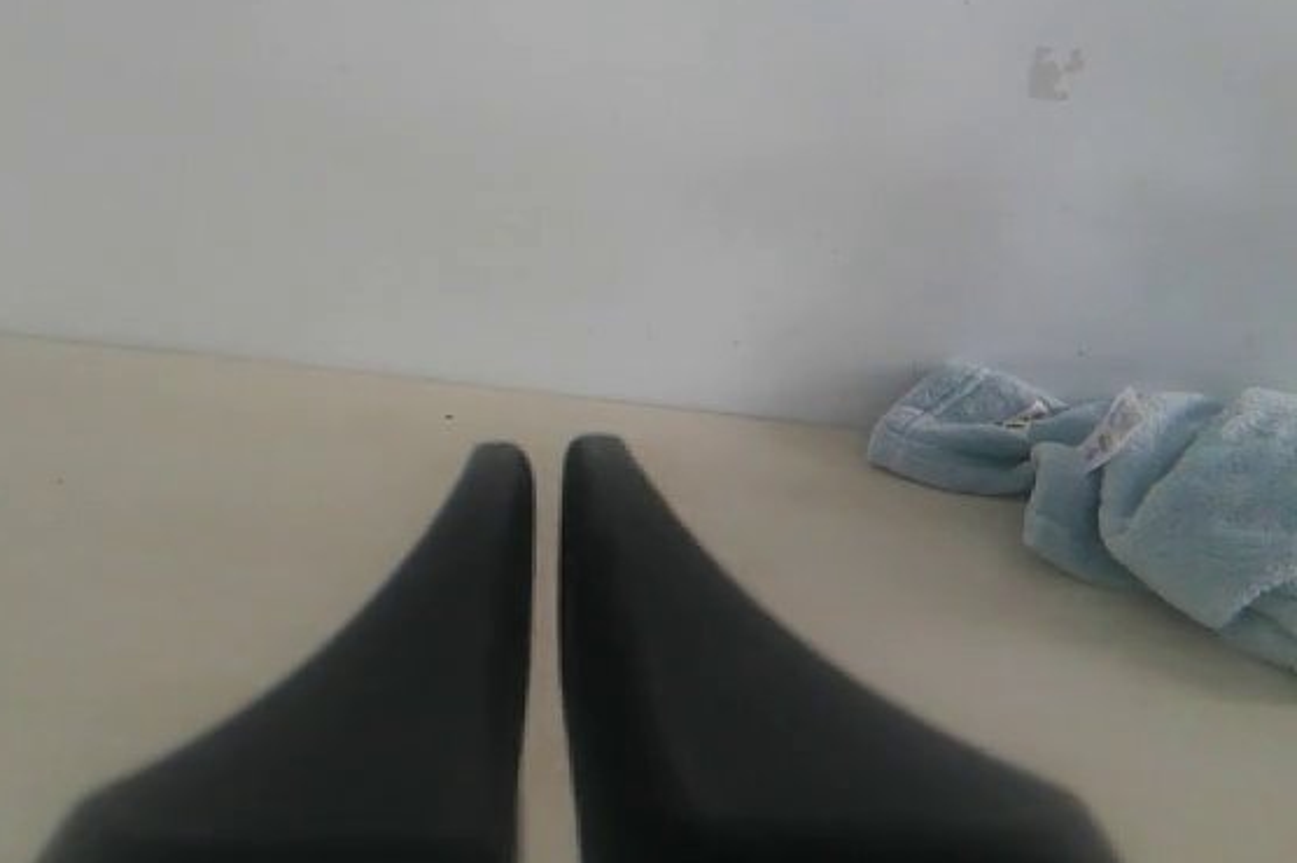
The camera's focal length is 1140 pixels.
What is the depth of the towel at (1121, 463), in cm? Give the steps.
Physical size ≈ 10.1 cm
Edges: (1073, 575), (1154, 391)
Size in pixels = √((1154 - 1073)² + (575 - 391)²) = 201 px
Distance from the camera = focal length × physical size / size in pixels = 1140 × 10.1 / 201 = 57.3 cm
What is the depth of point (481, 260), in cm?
70.6
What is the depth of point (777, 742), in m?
0.06
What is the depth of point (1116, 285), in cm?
71.5
